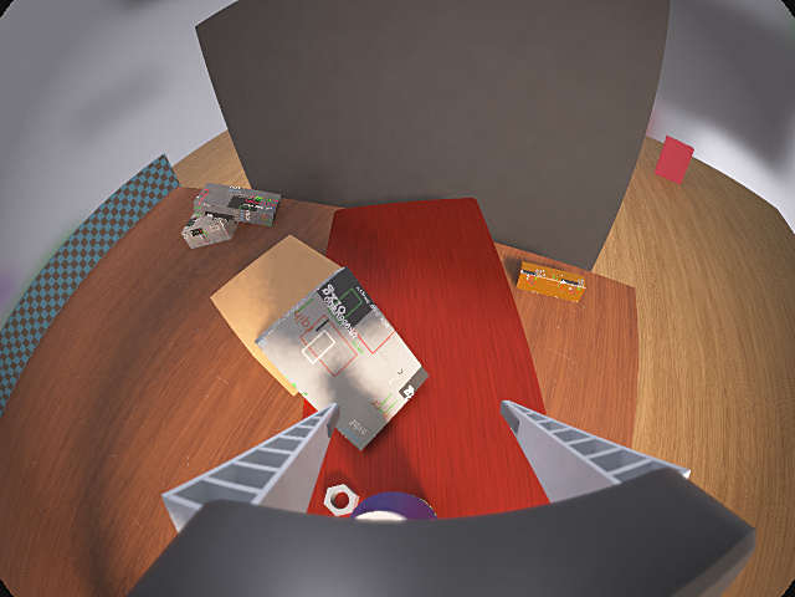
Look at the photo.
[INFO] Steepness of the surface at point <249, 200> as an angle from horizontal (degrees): 26
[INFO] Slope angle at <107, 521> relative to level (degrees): 0
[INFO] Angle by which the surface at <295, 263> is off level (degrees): 0
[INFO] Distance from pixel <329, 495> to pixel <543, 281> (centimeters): 31.5
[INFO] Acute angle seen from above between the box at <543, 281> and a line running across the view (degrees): 20
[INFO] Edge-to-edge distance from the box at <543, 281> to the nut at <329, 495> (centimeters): 28.6
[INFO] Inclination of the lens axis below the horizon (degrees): 51
